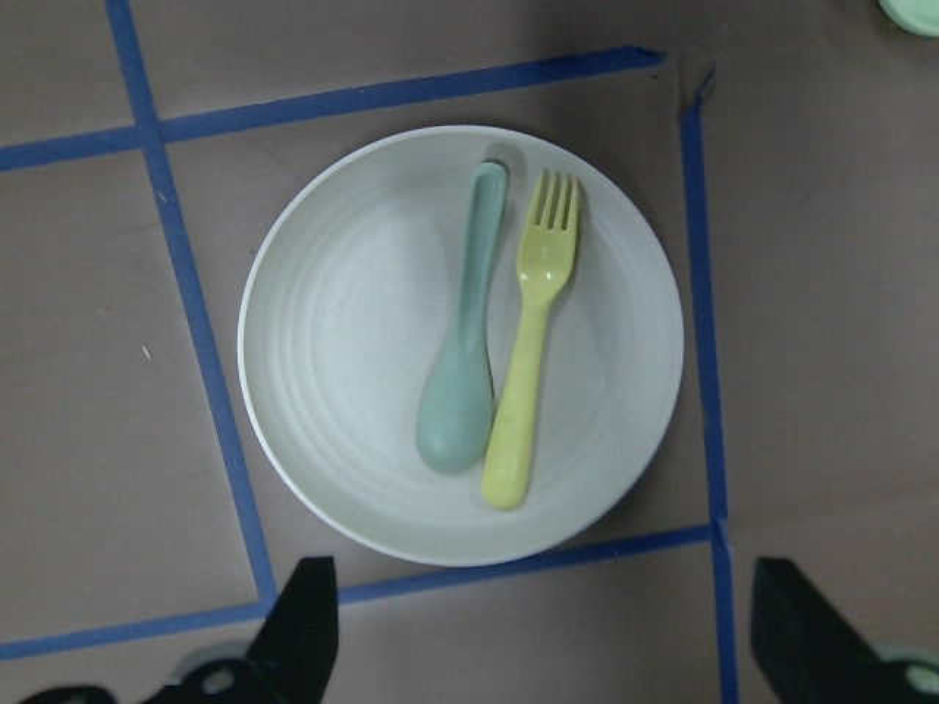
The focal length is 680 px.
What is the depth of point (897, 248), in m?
0.336
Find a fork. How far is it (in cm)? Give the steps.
Location: (549, 235)
Endpoints: (496, 506), (562, 175)
Span in the image = sqrt((562 - 496)**2 + (506 - 175)**2) = 338 px
True span ~ 16.3 cm
Depth = focal length * true span / span in the image = 680 * 16.3 / 338 = 32.8 cm
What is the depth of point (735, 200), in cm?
32.5
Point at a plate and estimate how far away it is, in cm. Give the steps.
Location: (354, 279)
Endpoints: (238, 346), (682, 346)
Span in the image = 682 - 238 = 444 px
True span ~ 21.0 cm
Depth = focal length * true span / span in the image = 680 * 21.0 / 444 = 32.2 cm
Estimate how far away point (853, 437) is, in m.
0.358
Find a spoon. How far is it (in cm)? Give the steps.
Location: (458, 407)
Endpoints: (443, 471), (507, 182)
Span in the image = sqrt((507 - 443)**2 + (471 - 182)**2) = 296 px
True span ~ 14.5 cm
Depth = focal length * true span / span in the image = 680 * 14.5 / 296 = 33.3 cm
